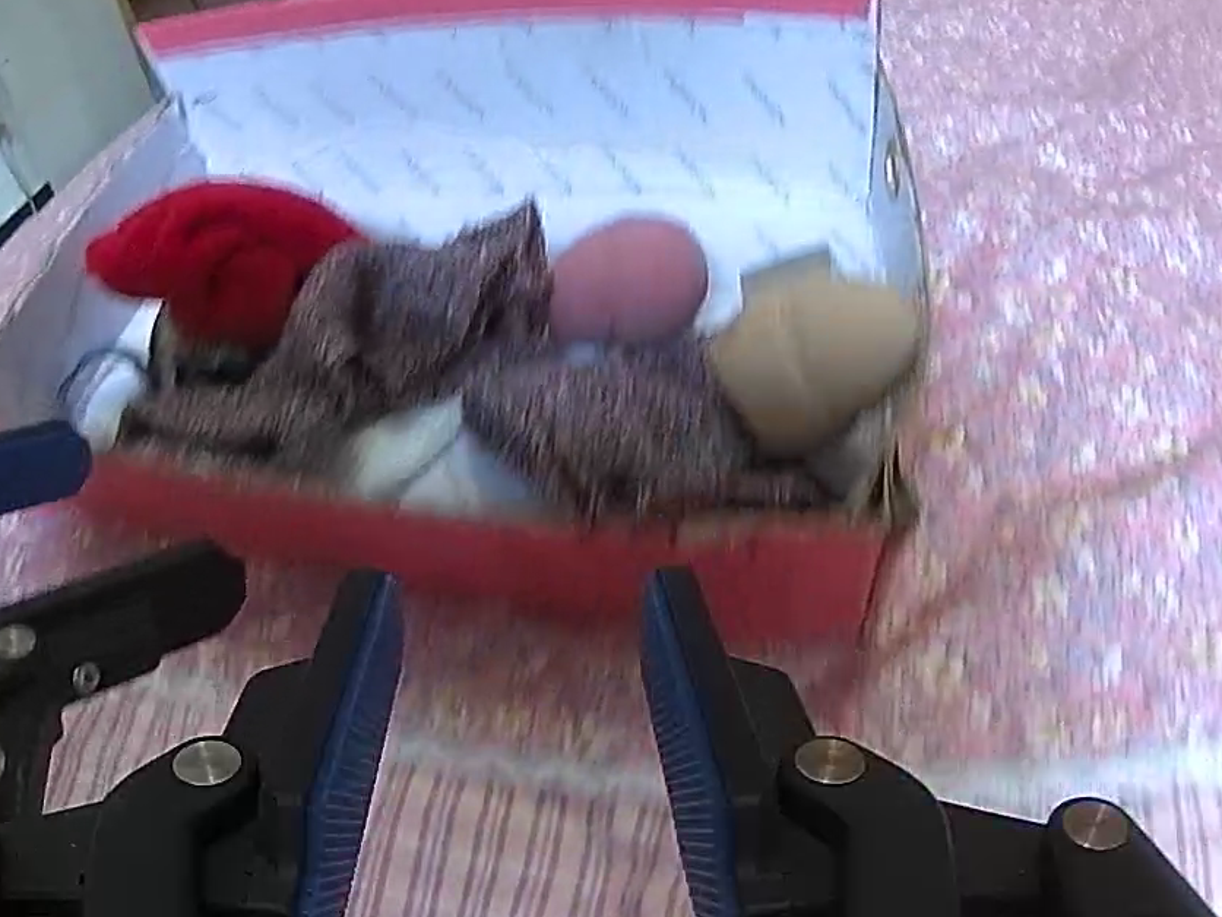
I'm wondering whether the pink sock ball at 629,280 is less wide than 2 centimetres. No
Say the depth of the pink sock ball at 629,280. 23.9 centimetres
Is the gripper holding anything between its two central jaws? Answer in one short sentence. No, the space between the jaws is empty.
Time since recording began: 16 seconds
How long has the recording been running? 16 seconds
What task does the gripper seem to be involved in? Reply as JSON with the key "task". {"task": "putting soft cloth items into an open box or taking them out"}
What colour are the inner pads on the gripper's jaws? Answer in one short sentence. The inner pads are blue.
